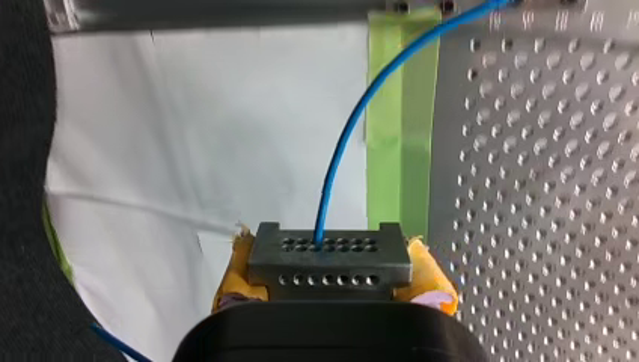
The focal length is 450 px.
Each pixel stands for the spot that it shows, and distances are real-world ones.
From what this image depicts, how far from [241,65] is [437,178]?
0.595ft

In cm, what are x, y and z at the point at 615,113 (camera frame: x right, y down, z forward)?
(19.2, -5.2, 29.7)

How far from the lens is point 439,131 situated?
33.8 centimetres

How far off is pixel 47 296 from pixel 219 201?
0.260 meters

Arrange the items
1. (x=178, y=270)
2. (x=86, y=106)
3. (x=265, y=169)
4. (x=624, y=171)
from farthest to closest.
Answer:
(x=178, y=270), (x=86, y=106), (x=265, y=169), (x=624, y=171)

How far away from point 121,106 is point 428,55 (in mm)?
285

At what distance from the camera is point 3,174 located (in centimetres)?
45.3

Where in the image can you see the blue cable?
[351, 128]

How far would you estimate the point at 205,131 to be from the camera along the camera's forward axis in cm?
40.8

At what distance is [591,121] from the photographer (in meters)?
0.303

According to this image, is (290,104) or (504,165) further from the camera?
(290,104)

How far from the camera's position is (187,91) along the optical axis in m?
0.397

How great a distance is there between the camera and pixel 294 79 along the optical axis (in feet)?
1.177

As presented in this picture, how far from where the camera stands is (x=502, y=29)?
298 mm

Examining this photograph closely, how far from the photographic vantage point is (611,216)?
32.4 cm

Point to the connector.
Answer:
(330, 252)

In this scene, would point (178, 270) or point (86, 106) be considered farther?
point (178, 270)

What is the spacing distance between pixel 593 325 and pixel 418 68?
244 millimetres

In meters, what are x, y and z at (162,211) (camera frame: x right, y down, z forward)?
(-0.165, 0.019, 0.470)
